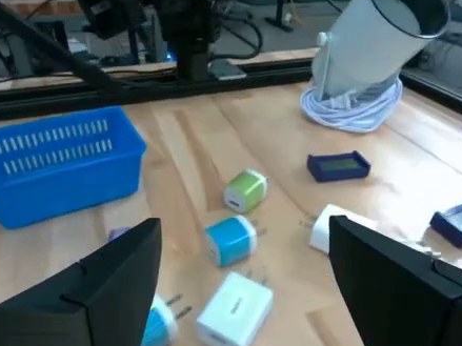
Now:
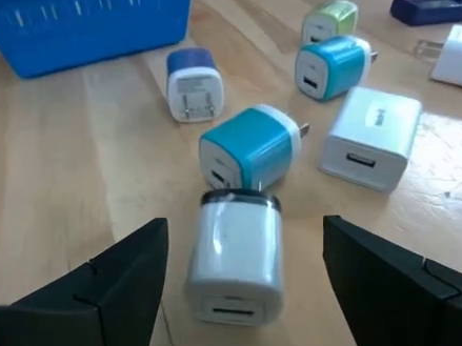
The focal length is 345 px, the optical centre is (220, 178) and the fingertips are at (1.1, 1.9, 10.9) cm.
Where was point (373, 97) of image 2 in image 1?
[239, 285]
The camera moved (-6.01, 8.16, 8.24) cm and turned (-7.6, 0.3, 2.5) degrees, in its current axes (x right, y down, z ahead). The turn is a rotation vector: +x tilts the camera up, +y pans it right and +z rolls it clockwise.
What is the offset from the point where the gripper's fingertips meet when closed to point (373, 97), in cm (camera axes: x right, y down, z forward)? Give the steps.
In image 1: (239, 285)
Lens distortion: small
With the camera's turn undone = (239, 285) rotated by (7.6, -0.3, -2.5) degrees = (240, 236)
Shift in y = 236 - 97 = 139 px
Pixels from centre = 236 - 178 = 58 px
Depth = (focal length * move down - pixels from centre * move ahead) / shift = (345 * 8.16 - 58 * 8.24) / 139 = (2815.2 - 477.92) / 139 = 2337.28 / 139 = 16.8 cm
Right of the camera = (x - centre x) * depth / focal length = (373 - 220) * 16.8 / 345 = 7.5 cm
Down from the camera = (y - centre y) * depth / focal length = (97 - 178) * 16.8 / 345 = -3.9 cm
From the fingertips = (right, down, depth) - fingertips = (7.5, -3.9, 16.8) - (1.1, 1.9, 10.9) = (6.4, -5.8, 5.9) cm
Would the fingertips close on that exact spot? no
